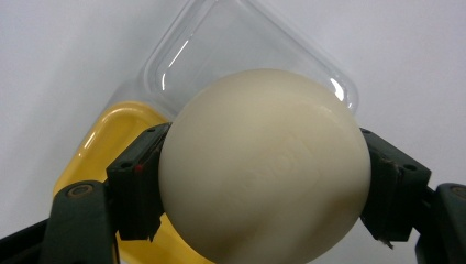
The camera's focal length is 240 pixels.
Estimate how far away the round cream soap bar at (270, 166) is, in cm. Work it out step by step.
Physical size: about 6.7 cm
Edges: (159, 166), (369, 166)
Apparent size = 369 - 159 = 210 px
Distance = focal length * physical size / apparent size = 240 * 6.7 / 210 = 7.7 cm
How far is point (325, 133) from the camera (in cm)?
7.0
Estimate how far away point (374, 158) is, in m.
0.077
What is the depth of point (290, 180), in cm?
7.1
